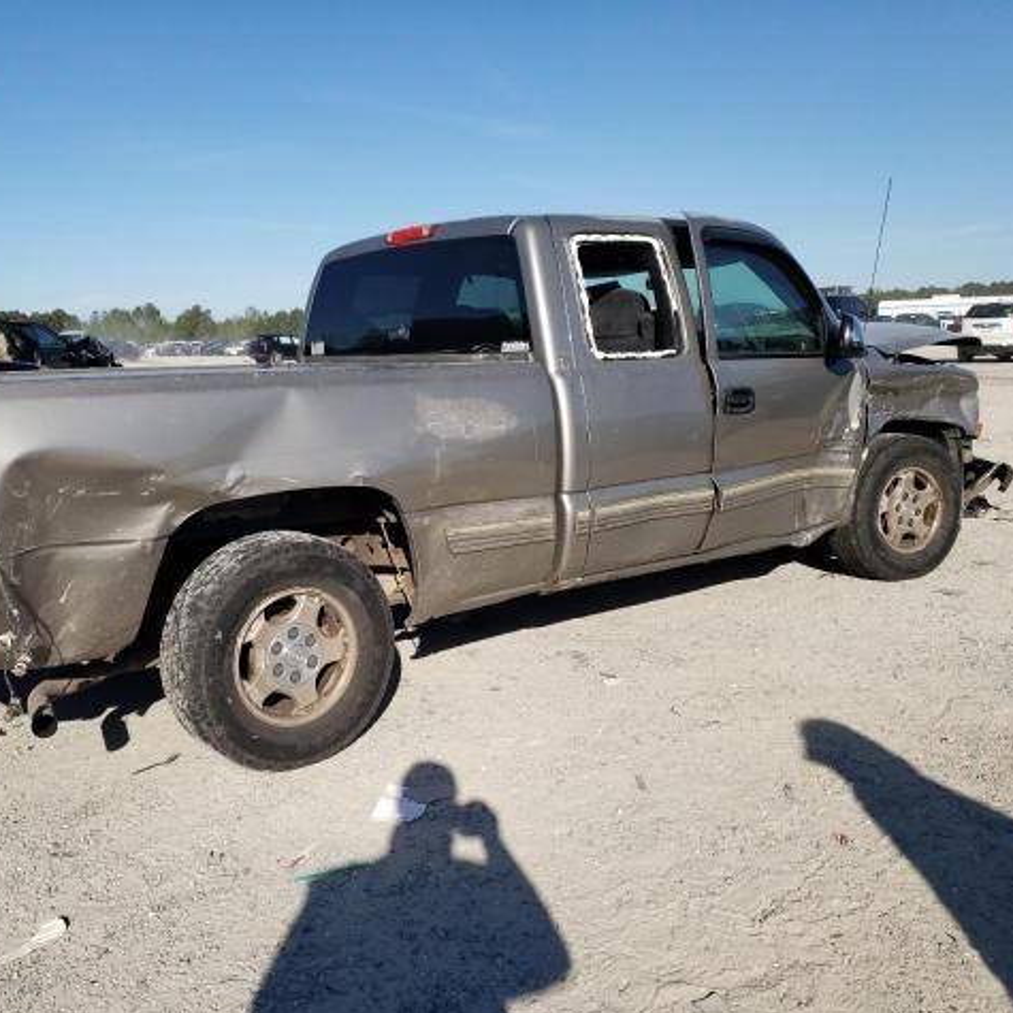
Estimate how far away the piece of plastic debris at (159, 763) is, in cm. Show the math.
Opposite edges: (133, 774), (181, 754)
Actual size ≈ 19.6 cm
Size in pixels = √((181 − 133)² + (774 − 754)²) = 52 px
Focal length ≈ 890 px
Depth = focal length × actual size ÷ size in pixels = 890 × 19.6 ÷ 52 = 335.5 cm
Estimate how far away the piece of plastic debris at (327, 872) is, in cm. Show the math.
Opposite edges: (296, 882), (368, 860)
Actual size ≈ 22.3 cm
Size in pixels = √((368 − 296)² + (882 − 860)²) = 75 px
Depth = focal length × actual size ÷ size in pixels = 890 × 22.3 ÷ 75 = 264.6 cm
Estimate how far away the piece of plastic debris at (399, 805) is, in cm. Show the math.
Opposite edges: (382, 792), (420, 818)
Actual size ≈ 15.3 cm
Size in pixels = √((420 − 382)² + (818 − 792)²) = 46 px
Depth = focal length × actual size ÷ size in pixels = 890 × 15.3 ÷ 46 = 296.0 cm
